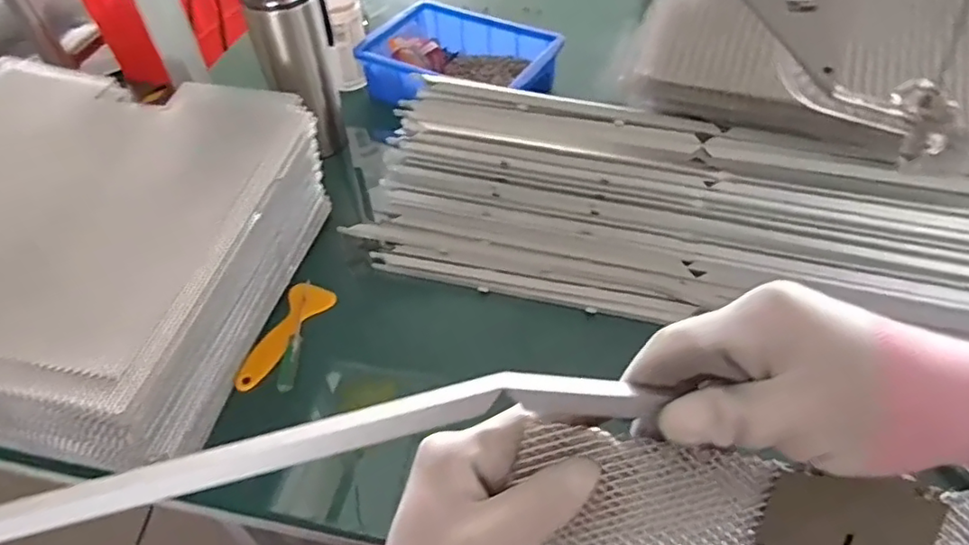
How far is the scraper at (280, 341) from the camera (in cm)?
58.3
